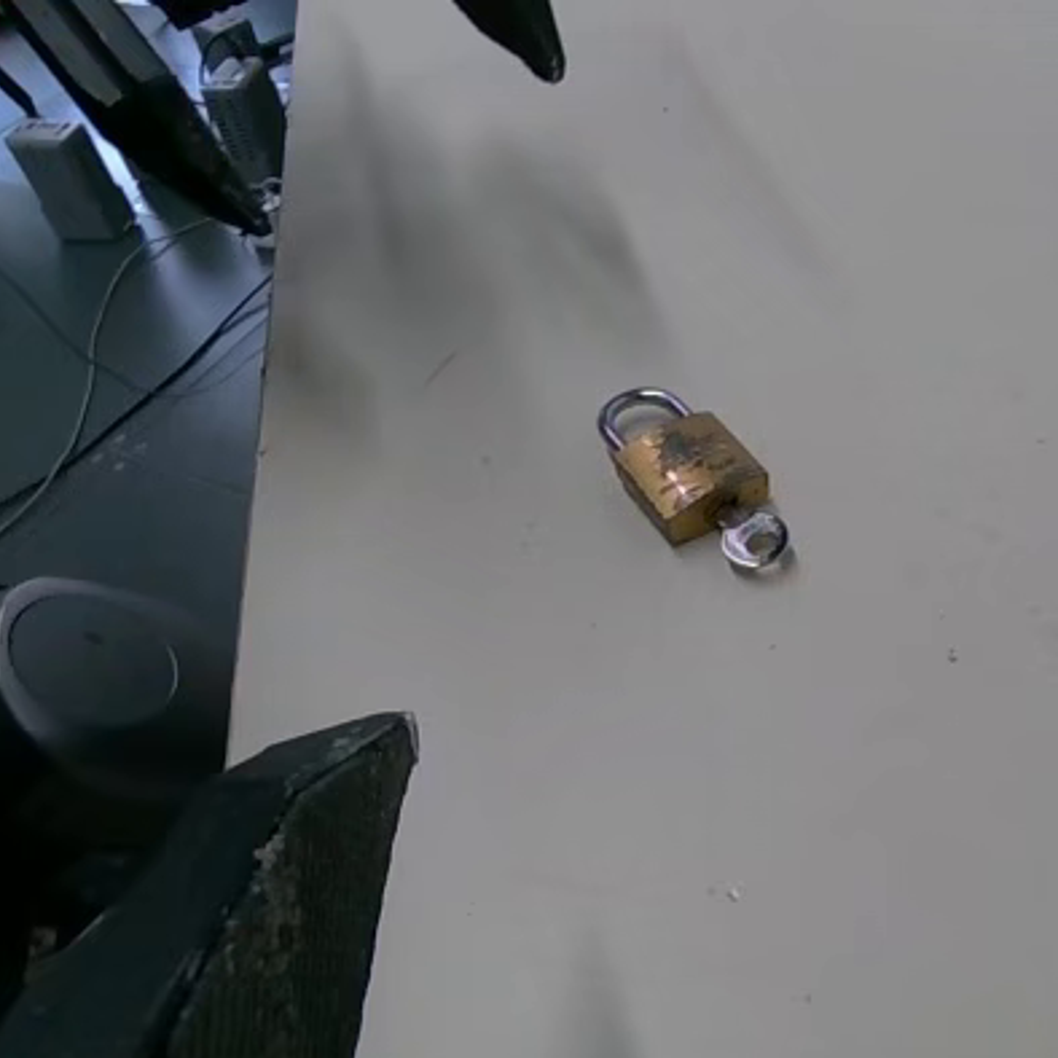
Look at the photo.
How broad is the brass padlock?
22 mm.

How far is the brass padlock from me, looking through this camera?
183 mm.

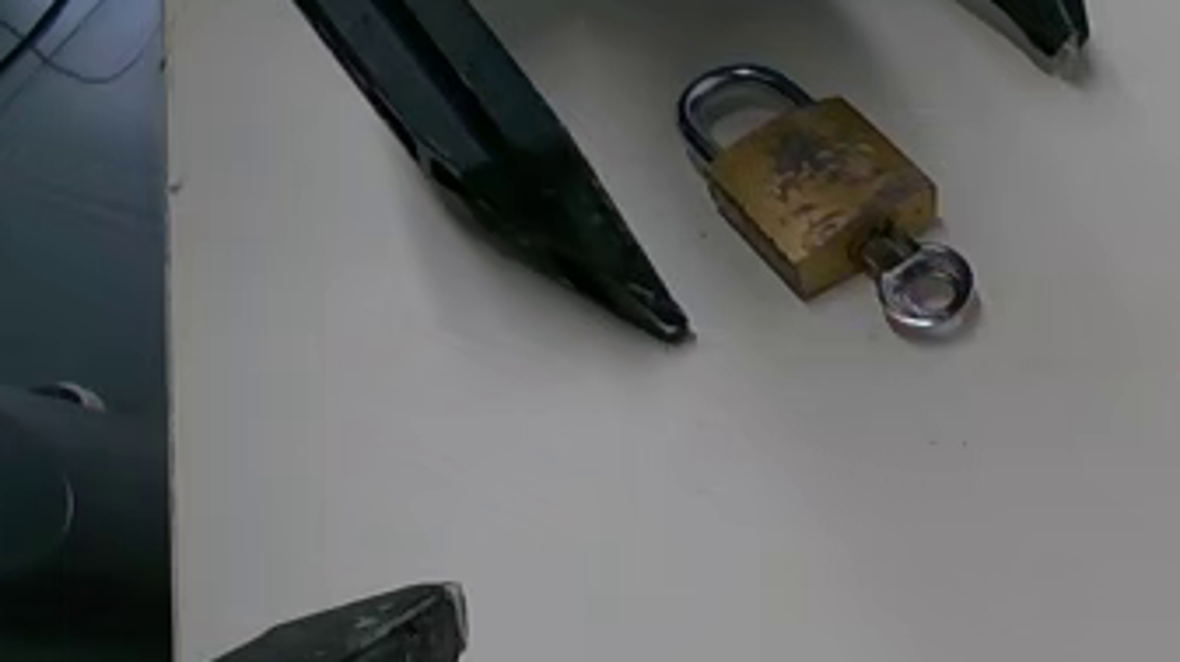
How far is the brass padlock from me, looking through this camera?
180 mm.

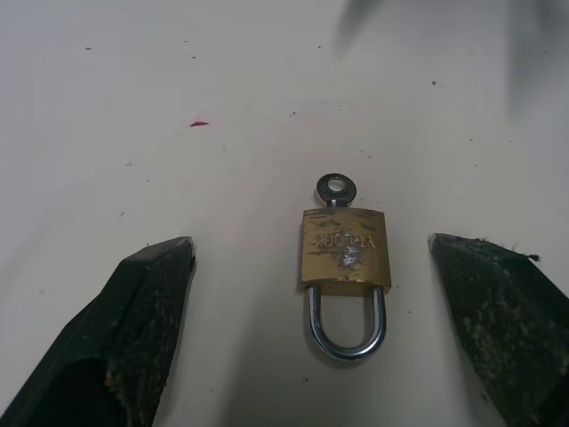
How far is the brass padlock from me, looking through this camera?
94 mm.

